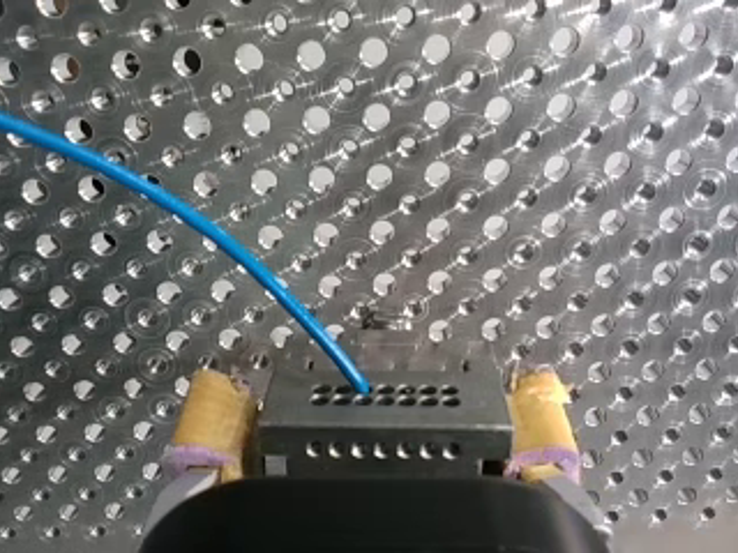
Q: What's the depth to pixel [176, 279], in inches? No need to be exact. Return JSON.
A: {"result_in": 10}
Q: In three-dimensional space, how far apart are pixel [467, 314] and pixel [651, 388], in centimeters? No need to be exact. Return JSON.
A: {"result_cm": 8}
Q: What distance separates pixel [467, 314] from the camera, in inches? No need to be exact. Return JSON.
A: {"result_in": 10}
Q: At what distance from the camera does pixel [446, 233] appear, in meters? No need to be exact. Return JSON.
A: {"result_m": 0.25}
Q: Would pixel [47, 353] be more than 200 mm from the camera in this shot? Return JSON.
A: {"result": true}
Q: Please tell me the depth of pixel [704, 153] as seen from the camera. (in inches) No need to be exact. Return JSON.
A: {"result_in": 9}
